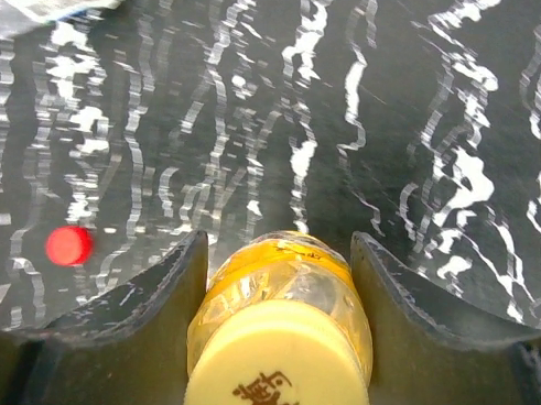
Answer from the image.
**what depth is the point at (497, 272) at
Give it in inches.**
11.7 in

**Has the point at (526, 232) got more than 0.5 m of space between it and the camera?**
no

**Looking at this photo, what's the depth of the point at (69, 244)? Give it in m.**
0.357 m

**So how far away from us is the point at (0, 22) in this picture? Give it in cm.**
37.6 cm

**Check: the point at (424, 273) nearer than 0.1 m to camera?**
no

